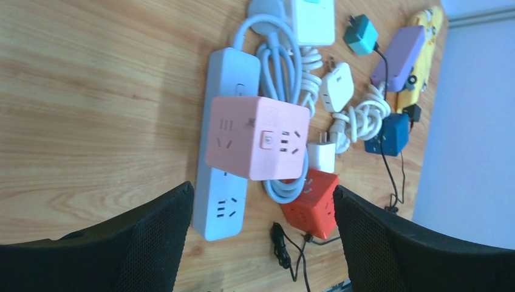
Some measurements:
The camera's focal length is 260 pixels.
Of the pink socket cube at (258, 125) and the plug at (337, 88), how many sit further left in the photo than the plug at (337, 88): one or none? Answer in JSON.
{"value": "one"}
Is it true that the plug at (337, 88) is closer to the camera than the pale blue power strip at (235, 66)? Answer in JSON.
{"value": "no"}
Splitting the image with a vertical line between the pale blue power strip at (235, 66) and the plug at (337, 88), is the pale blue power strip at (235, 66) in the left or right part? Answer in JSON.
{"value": "left"}
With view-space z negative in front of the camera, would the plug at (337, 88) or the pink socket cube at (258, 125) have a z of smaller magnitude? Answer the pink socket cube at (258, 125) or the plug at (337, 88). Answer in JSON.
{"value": "the pink socket cube"}
